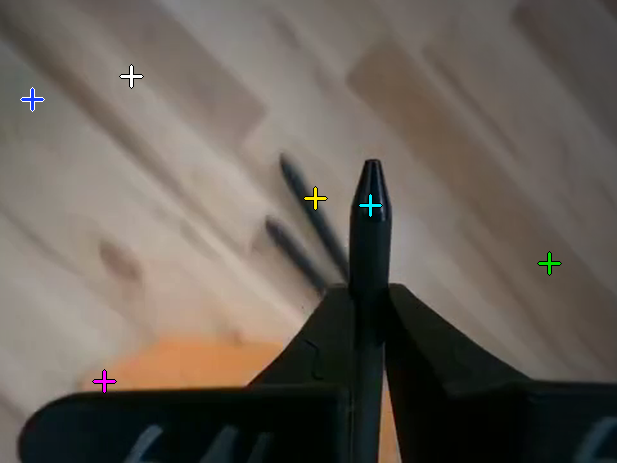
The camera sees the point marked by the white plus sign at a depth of 0.273 meters.
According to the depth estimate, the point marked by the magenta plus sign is 0.327 meters from the camera.
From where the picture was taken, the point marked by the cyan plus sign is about 0.092 meters away.
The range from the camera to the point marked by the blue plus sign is 0.283 meters.
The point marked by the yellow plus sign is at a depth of 0.277 meters.
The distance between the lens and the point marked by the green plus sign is 0.271 meters.
